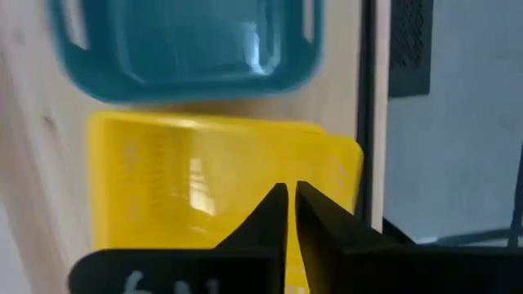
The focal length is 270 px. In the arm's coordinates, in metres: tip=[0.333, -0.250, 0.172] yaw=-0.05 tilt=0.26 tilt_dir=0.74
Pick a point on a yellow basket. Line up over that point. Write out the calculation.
Yellow basket: at (185, 168)
Going straight down, the gripper lands at: (250, 145)
Offset right in the image ≈ -0.057 m
Offset up in the image ≈ -0.022 m
Image right, in the arm's axes = (cos(yaw), sin(yaw)) = (cos(-0.05), sin(-0.05)) = (0.999, -0.050)
Image up, in the arm's axes = (-sin(yaw), cos(yaw)) = (0.050, 0.999)
Move = offset right × image right + offset up × image up = -0.057 × (0.999, -0.050) + (-0.022) × (0.050, 0.999) = (-0.058, -0.019) m
Goal = tip + move = (0.333, -0.250) + (-0.058, -0.019) = (0.275, -0.269) m
Length of the move = √((-0.058)² + (-0.019)²) = 0.061 m
Already lined up (within 0.02 m)? 0.061 ≥ 0.02, so no
